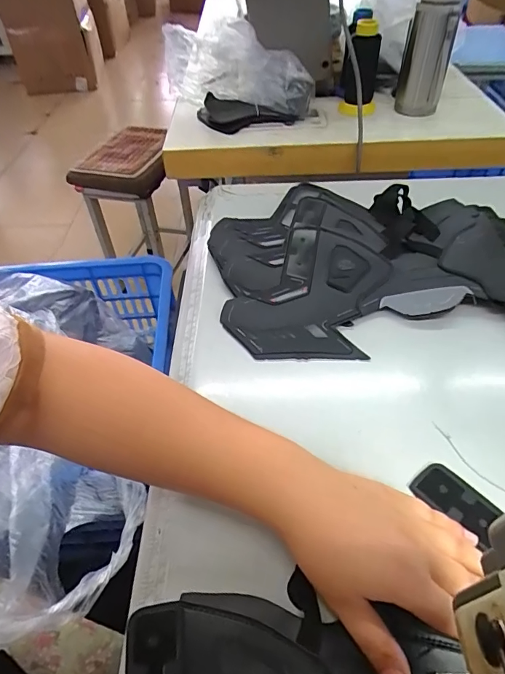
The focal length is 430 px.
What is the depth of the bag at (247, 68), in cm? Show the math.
Edges: (165, 65), (314, 82)
Actual size ≈ 24.9 cm
Size in pixels = √((314 − 165)² + (82 − 65)²) = 150 px
Depth = focal length × actual size ÷ size in pixels = 430 × 24.9 ÷ 150 = 71.4 cm
